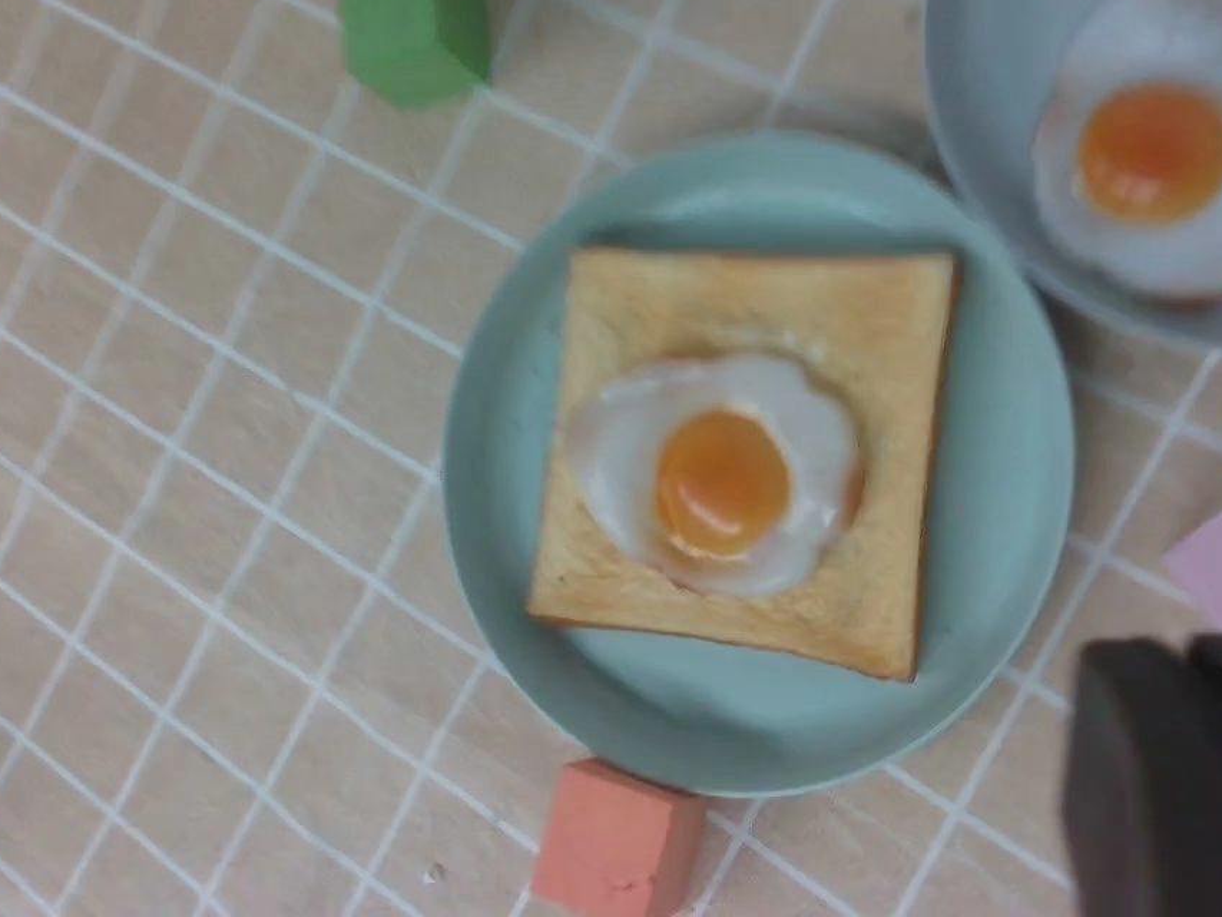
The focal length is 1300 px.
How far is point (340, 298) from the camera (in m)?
0.450
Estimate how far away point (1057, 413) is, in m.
0.343
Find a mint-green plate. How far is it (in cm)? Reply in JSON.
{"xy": [725, 721], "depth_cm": 38.2}
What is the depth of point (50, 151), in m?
0.505
